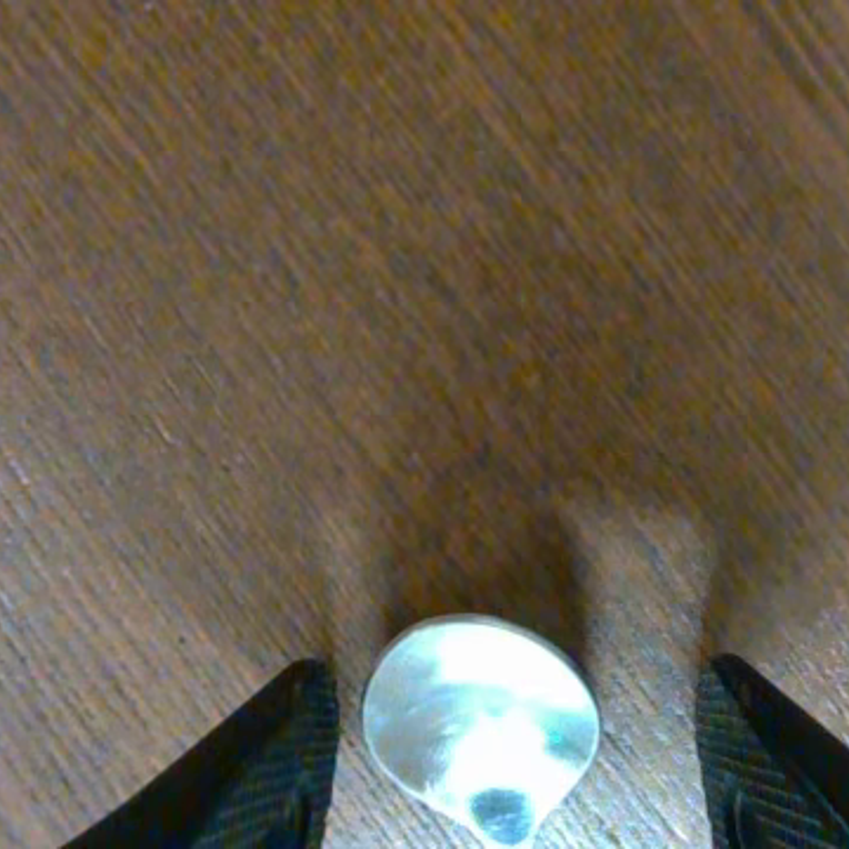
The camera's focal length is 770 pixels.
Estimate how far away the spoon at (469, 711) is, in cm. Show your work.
Actual span: about 2.8 cm
Opposite edges: (386, 654), (576, 785)
Span in the image = sqrt((576 - 386)^2 + (785 - 654)^2) = 231 px
Depth = focal length * actual span / span in the image = 770 * 2.8 / 231 = 9.3 cm
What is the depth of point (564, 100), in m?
0.09
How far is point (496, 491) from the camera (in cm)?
9.6
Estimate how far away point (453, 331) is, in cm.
9.4
